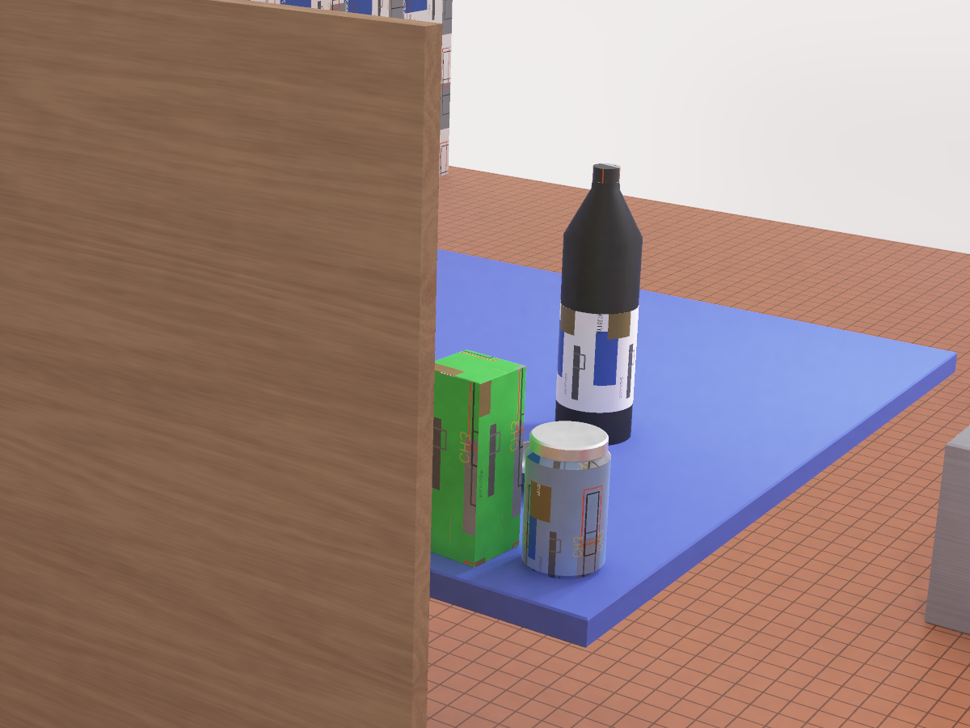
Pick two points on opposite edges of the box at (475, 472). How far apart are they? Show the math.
Real size ~ 20.1 cm
Edges: (472, 566), (481, 354)
Apparent size = sqrt((481 - 472)**2 + (566 - 354)**2) = 212 px
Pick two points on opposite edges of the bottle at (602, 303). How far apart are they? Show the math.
Real size ~ 8.6 cm
Edges: (560, 301), (637, 306)
Apparent size = sqrt((637 - 560)**2 + (306 - 301)**2) = 77 px
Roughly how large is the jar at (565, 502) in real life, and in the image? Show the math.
Real size ~ 14.7 cm
Edges: (562, 578), (570, 422)
Apparent size = sqrt((570 - 562)**2 + (578 - 422)**2) = 156 px
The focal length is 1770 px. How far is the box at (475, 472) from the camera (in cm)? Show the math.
Distance = focal length * real size / apparent size = 1770 * 20.1 / 212 = 167.8 cm
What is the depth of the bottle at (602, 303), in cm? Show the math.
Distance = focal length * real size / apparent size = 1770 * 8.6 / 77 = 197.7 cm
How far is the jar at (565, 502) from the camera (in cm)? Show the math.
Distance = focal length * real size / apparent size = 1770 * 14.7 / 156 = 166.8 cm
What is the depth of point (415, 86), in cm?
118.9
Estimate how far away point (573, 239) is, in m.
1.933
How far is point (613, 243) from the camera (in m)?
1.918
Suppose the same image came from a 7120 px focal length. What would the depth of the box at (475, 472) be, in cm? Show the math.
Distance = focal length * real size / apparent size = 7120 * 20.1 / 212 = 675.1 cm
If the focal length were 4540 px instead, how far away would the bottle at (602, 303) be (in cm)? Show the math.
Distance = focal length * real size / apparent size = 4540 * 8.6 / 77 = 507.1 cm
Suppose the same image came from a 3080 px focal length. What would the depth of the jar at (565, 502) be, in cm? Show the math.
Distance = focal length * real size / apparent size = 3080 * 14.7 / 156 = 290.2 cm
